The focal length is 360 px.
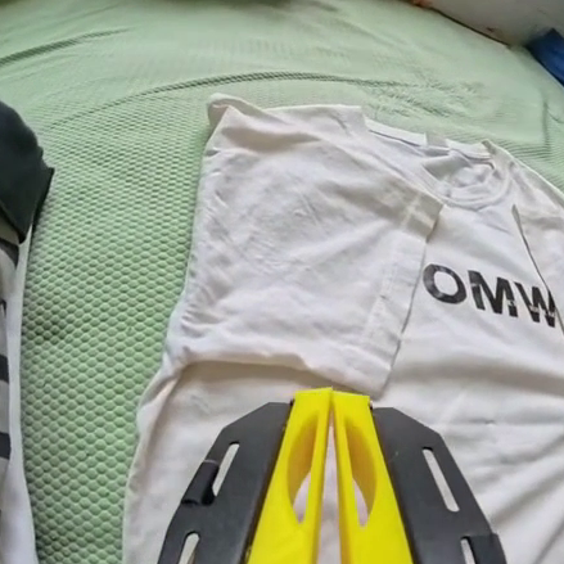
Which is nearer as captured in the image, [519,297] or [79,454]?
[79,454]

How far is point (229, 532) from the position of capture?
0.209 feet

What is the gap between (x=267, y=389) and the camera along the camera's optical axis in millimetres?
236

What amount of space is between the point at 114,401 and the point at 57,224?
0.170m

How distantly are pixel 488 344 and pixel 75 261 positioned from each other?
0.351m

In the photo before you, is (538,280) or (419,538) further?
(538,280)

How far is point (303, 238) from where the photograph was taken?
1.035 ft

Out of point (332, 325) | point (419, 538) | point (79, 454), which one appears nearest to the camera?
point (419, 538)

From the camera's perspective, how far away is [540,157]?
0.523 meters

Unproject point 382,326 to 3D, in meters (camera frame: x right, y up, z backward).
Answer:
(0.078, -0.033, -0.273)

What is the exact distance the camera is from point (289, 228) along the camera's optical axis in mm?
319

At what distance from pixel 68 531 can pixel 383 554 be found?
0.224 meters

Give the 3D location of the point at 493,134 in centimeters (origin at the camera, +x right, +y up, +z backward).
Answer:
(32.0, 26.4, -51.7)

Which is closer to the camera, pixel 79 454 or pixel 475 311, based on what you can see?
pixel 79 454

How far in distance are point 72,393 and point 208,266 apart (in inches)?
5.25

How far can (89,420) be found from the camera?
0.699ft

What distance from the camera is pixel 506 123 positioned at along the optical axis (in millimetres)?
570

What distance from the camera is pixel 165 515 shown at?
0.187 metres

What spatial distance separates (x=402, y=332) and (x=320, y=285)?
75 mm

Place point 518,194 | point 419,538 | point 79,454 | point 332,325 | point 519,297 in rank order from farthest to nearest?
point 518,194 → point 519,297 → point 332,325 → point 79,454 → point 419,538

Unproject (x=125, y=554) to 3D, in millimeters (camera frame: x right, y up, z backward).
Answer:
(-108, -158, -171)

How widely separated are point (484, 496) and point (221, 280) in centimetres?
26.2

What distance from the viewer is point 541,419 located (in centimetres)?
24.5
